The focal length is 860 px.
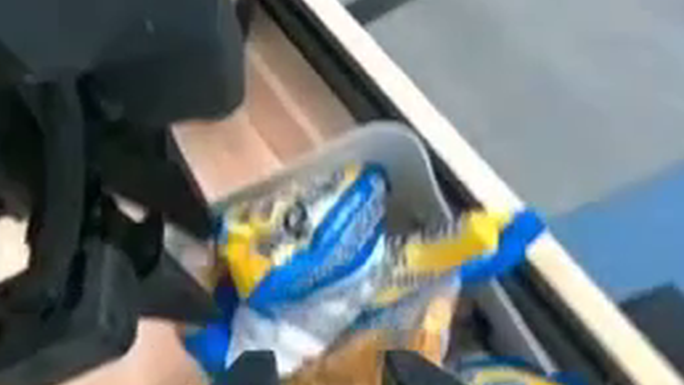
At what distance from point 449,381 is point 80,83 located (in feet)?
0.69

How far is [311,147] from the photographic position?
53.1cm

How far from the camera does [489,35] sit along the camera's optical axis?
1686mm

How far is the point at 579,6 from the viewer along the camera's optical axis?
1696mm

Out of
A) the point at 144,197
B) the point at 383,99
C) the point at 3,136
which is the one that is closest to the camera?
the point at 3,136

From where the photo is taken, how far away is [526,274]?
45.1 cm

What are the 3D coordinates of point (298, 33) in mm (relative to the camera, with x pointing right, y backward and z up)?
(-30, -572, 103)

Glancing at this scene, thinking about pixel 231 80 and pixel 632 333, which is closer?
pixel 231 80

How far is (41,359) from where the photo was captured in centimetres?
24.4

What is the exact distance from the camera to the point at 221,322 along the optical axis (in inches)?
14.93

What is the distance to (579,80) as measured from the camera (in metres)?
1.60

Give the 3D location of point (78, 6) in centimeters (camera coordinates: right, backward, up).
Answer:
(-6.2, -19.8, 4.3)

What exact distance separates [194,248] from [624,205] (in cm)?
116.2

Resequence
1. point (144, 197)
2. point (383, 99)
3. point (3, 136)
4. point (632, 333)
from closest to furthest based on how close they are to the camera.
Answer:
point (3, 136), point (144, 197), point (632, 333), point (383, 99)

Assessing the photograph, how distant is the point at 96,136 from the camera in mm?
288

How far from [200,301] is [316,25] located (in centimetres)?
27.8

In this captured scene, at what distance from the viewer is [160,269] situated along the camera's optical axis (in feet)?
1.00

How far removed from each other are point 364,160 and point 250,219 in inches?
2.72

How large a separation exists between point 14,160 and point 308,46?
12.52 inches

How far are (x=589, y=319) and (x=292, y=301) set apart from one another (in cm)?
15.0

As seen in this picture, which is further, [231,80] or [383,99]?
[383,99]

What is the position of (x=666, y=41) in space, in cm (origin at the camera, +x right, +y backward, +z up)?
(57.7, -162.1, 26.8)
